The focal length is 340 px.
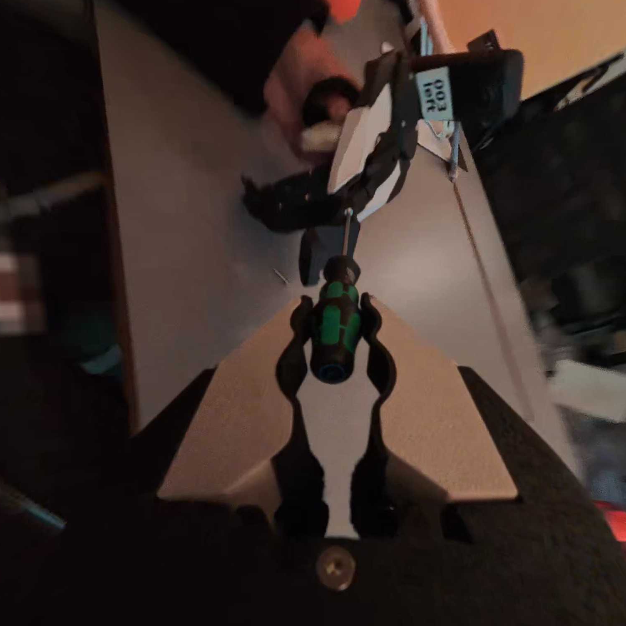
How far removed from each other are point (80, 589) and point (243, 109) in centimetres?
39.5

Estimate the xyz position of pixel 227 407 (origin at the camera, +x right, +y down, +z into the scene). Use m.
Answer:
(-0.020, 0.023, 0.082)

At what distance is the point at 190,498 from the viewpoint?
6.3cm

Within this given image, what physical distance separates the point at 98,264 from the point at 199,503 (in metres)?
0.227

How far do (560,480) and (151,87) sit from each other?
37.3cm

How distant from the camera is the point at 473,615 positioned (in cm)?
4.0

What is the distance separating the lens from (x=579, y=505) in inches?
2.16

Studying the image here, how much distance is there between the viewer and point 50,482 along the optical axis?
0.568 ft

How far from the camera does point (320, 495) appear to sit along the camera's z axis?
25.6 centimetres

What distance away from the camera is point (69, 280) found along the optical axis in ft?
0.737

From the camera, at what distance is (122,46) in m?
0.302

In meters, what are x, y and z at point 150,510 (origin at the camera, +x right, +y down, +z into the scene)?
(-0.029, 0.036, 0.061)

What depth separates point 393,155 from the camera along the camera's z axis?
0.876 feet

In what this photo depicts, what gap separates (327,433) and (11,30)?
1.209 feet

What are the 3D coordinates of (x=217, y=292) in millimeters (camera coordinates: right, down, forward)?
(-72, -14, 269)

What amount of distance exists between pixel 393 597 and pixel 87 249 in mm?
272

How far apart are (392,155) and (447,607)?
28.2cm

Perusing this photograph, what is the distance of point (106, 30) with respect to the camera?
297 mm
